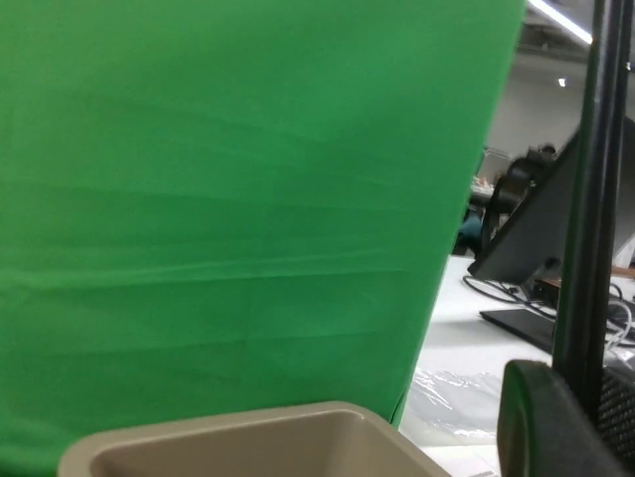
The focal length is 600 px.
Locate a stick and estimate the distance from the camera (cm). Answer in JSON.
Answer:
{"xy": [585, 198], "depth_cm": 10.0}

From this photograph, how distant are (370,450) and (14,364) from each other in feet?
0.78

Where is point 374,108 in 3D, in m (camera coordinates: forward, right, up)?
(0.332, 0.031, 0.072)

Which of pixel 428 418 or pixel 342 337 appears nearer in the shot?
pixel 342 337

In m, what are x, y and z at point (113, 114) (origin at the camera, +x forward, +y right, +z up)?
(0.249, -0.083, 0.050)

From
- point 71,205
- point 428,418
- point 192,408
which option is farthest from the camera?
point 428,418

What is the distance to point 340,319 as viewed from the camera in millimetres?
408

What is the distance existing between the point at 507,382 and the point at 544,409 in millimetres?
21

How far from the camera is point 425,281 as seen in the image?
433mm

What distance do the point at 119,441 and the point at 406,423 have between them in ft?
1.15

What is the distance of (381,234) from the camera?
1.281 feet

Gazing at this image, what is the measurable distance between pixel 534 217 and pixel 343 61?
627mm

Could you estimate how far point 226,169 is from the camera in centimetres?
29.5

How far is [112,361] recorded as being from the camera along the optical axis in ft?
1.02

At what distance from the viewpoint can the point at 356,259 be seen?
39.0 cm

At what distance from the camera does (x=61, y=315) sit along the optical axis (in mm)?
281

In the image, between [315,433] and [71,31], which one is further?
[315,433]

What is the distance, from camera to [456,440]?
1.943ft
